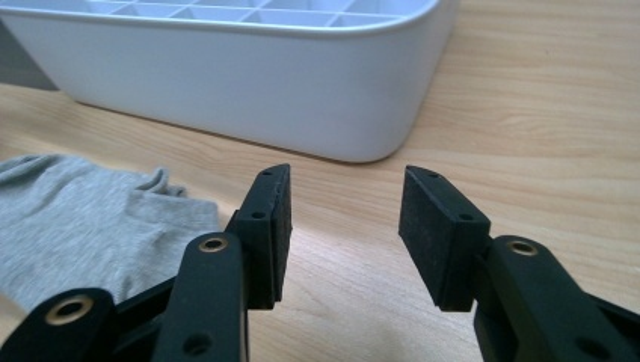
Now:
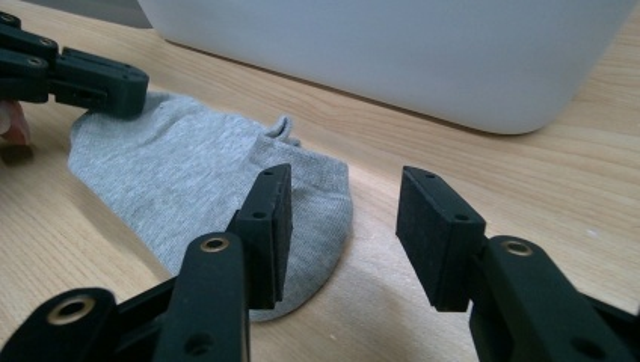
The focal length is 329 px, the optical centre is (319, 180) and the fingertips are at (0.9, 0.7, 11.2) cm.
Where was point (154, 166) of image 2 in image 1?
[36, 233]
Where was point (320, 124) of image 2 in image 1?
[208, 169]
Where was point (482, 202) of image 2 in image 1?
[337, 225]
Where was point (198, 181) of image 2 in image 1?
[80, 240]
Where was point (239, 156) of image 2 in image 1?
[121, 209]
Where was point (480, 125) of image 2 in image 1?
[343, 156]
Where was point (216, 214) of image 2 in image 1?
[90, 269]
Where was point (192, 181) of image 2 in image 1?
[74, 241]
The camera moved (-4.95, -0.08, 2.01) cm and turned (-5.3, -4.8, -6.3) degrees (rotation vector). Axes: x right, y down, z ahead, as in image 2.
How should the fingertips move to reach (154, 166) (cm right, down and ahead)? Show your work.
Same point in image 1: (36, 233)
Lens distortion: small
Without the rotation = (36, 233) rotated by (5.3, 4.8, 6.3) degrees = (80, 172)
Parallax in x = 80 − 154 = -74 px
Pixels from centre = 80 − 319 = -239 px
Depth = (focal length × move right − pixels from centre × move ahead) ÷ parallax = (329 × (-4.95) − (-239) × 2.01) ÷ (-74) = (-1628.55 − (-480.39)) ÷ (-74) = -1148.16 ÷ (-74) = 15.5 cm
Right of the camera = (x − centre x) × depth ÷ focal length = (154 − 319) × 15.5 ÷ 329 = -7.8 cm
Down from the camera = (y − centre y) × depth ÷ focal length = (166 − 180) × 15.5 ÷ 329 = -0.7 cm
From the fingertips = (right, down, depth) − fingertips = (-7.8, -0.7, 15.5) − (0.9, 0.7, 11.2) = (-8.7, -1.4, 4.3) cm
If I closed now, would that point be between the fingertips? no
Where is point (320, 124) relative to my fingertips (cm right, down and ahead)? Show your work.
Same point in image 1: (208, 169)
Lens distortion: small
Without the rotation = (208, 169) rotated by (5.3, 4.8, 6.3) degrees = (241, 129)
Parallax in x = 241 − 320 = -79 px
Pixels from centre = 241 − 319 = -78 px
Depth = (focal length × move right − pixels from centre × move ahead) ÷ parallax = (329 × (-4.95) − (-78) × 2.01) ÷ (-79) = (-1628.55 − (-156.78)) ÷ (-79) = -1471.77 ÷ (-79) = 18.6 cm
Right of the camera = (x − centre x) × depth ÷ focal length = (320 − 319) × 18.6 ÷ 329 = 0.1 cm
Down from the camera = (y − centre y) × depth ÷ focal length = (124 − 180) × 18.6 ÷ 329 = -3.2 cm
From the fingertips = (right, down, depth) − fingertips = (0.1, -3.2, 18.6) − (0.9, 0.7, 11.2) = (-0.8, -3.9, 7.4) cm
If I closed now, would that point be between the fingertips? no
